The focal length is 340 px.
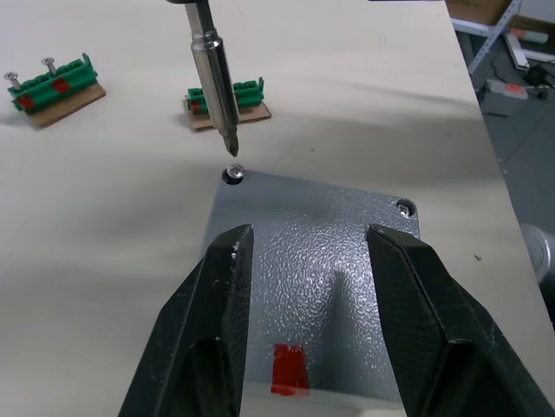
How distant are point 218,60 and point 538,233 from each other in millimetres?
362

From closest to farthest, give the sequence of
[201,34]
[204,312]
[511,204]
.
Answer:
[204,312] < [201,34] < [511,204]

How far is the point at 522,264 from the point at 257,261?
0.565 feet

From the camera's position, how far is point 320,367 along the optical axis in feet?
0.316

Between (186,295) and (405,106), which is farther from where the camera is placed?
(405,106)

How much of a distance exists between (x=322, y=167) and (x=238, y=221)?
11.1cm

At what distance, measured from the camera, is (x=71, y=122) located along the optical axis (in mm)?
206

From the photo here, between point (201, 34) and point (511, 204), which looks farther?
point (511, 204)

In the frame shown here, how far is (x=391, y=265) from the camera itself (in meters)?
0.079

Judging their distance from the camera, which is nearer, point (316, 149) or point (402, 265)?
point (402, 265)

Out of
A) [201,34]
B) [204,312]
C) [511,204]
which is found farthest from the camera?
[511,204]

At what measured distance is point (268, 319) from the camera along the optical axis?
0.101m

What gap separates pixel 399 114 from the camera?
25.0 centimetres

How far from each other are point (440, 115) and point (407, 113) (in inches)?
1.08

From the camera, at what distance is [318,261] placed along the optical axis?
10.6 centimetres

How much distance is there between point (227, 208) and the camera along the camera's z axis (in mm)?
115

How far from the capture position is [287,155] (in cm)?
21.4

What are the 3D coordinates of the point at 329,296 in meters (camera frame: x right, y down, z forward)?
(0.015, 0.027, 0.103)

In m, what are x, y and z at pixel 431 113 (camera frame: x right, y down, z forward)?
(0.115, -0.070, 0.256)

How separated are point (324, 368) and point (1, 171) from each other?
0.650ft

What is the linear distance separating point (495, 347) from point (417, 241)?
29mm

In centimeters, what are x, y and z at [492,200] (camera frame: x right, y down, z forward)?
(13.8, -0.4, 21.7)

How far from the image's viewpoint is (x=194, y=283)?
69mm
